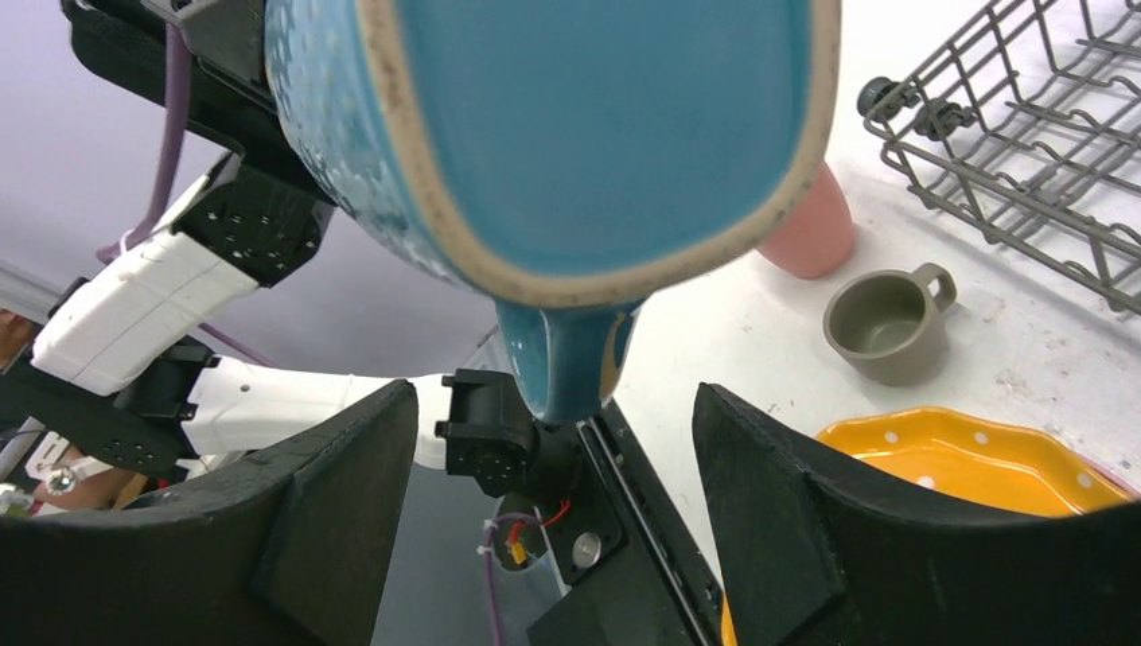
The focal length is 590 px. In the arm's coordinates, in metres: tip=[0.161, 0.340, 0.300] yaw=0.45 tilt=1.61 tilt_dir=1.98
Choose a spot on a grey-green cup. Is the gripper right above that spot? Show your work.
Grey-green cup: pixel (886, 330)
Where the gripper would land: (930, 637)
Gap right in the picture ≈ 0.049 m, after correcting for the viewing angle (in raw pixels, the point is left of the landing spot)
Gap up in the picture ≈ 0.185 m
Picture right, in the arm's axes = (cos(yaw), sin(yaw)) = (cos(0.45), sin(0.45)) = (0.900, 0.435)
Picture up, in the arm's axes = (-sin(yaw), cos(yaw)) = (-0.435, 0.900)
Move = gap right × picture right + gap up × picture up = 0.049 × (0.900, 0.435) + 0.185 × (-0.435, 0.900) = (-0.036, 0.188) m
Goal = tip + move = (0.161, 0.340) + (-0.036, 0.188) = (0.125, 0.528) m
Length of the move = √((-0.036)² + 0.188²) = 0.191 m
Lined up (within 0.02 m)? 0.191 ≥ 0.02, so no
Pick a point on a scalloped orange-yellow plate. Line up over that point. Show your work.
Scalloped orange-yellow plate: pixel (1000, 464)
Where the gripper would land: (930, 637)
Gap right in the picture ≈ 0.072 m
Gap up in the picture ≈ 0.059 m
Picture right, in the arm's axes = (cos(yaw), sin(yaw)) = (cos(0.45), sin(0.45)) = (0.900, 0.435)
Picture up, in the arm's axes = (-sin(yaw), cos(yaw)) = (-0.435, 0.900)
Move = gap right × picture right + gap up × picture up = 0.072 × (0.900, 0.435) + 0.059 × (-0.435, 0.900) = (0.039, 0.084) m
Goal = tip + move = (0.161, 0.340) + (0.039, 0.084) = (0.200, 0.424) m
Length of the move = √(0.039² + 0.084²) = 0.093 m
Lined up before moving (within 0.02 m)? 0.093 ≥ 0.02, so no
